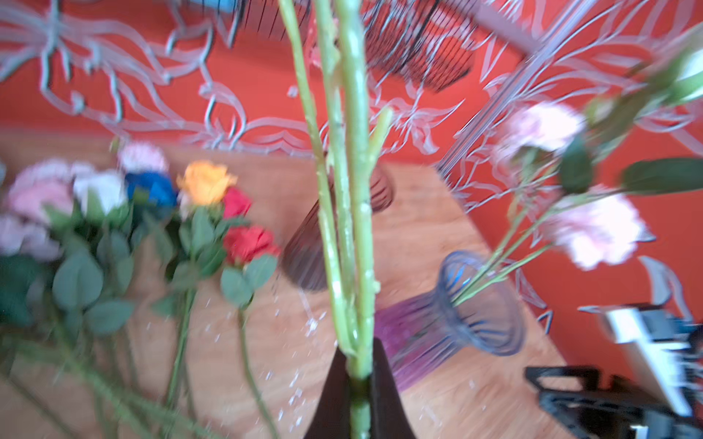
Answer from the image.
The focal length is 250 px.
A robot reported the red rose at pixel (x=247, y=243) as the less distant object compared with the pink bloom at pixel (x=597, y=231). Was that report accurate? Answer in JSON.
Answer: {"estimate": "no"}
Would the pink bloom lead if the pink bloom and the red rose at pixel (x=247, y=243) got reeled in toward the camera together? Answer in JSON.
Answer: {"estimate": "yes"}
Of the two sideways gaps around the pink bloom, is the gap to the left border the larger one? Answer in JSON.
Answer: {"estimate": "yes"}
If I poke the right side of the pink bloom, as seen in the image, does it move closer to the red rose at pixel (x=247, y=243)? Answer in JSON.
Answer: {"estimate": "yes"}
